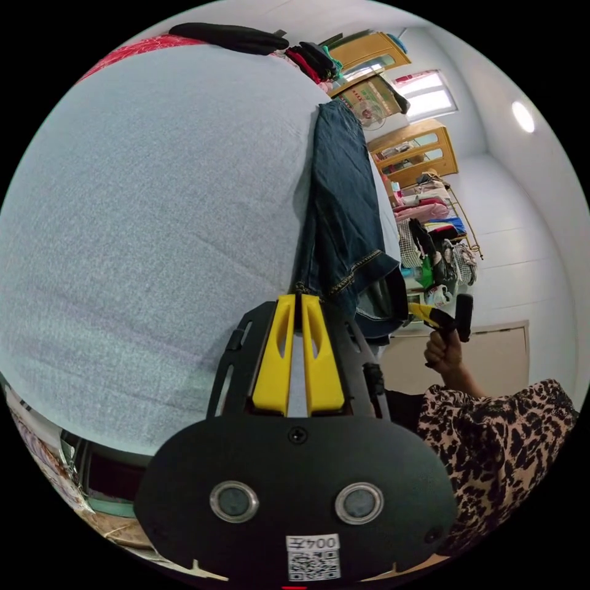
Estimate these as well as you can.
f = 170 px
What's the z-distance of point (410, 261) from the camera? 78in.
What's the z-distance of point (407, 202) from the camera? 95in.
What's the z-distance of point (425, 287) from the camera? 85in.
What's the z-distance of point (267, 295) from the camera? 8in.
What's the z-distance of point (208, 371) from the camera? 6in.
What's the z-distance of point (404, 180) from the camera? 124in.
